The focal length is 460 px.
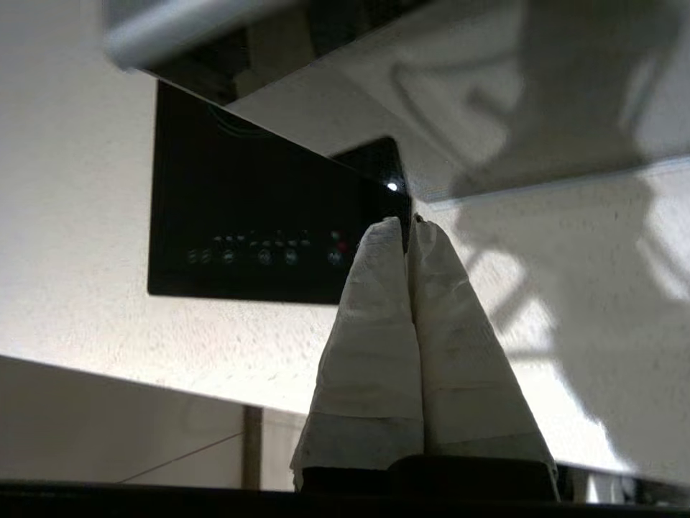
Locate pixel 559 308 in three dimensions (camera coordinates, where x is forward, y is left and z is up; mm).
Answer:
(311, -148, -34)

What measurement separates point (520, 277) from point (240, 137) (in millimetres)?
299

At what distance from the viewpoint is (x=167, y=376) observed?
1.620ft

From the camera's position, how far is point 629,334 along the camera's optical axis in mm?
290

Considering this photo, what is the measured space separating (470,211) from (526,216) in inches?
1.60

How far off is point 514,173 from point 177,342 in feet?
1.237

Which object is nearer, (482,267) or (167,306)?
(482,267)

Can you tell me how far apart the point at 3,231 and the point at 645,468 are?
0.813 metres

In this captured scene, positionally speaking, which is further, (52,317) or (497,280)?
(52,317)

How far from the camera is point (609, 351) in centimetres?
29.5

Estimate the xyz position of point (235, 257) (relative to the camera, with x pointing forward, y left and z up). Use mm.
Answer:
(456, 107, 2)

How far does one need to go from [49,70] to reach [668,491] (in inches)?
32.73

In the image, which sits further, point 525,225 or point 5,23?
point 5,23

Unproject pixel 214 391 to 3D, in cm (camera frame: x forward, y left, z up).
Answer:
(46.0, 12.9, -13.1)

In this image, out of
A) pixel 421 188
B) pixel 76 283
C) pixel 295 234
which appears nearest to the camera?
pixel 421 188

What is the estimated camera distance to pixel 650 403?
0.282 m

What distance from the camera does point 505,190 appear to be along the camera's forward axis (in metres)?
0.323

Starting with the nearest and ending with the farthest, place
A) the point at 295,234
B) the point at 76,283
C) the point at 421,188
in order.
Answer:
the point at 421,188, the point at 295,234, the point at 76,283

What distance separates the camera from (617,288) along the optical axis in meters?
0.294

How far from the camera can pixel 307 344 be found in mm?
410

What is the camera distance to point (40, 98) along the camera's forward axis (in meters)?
0.660

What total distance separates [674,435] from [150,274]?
492 mm

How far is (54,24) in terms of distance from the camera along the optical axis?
65.6cm
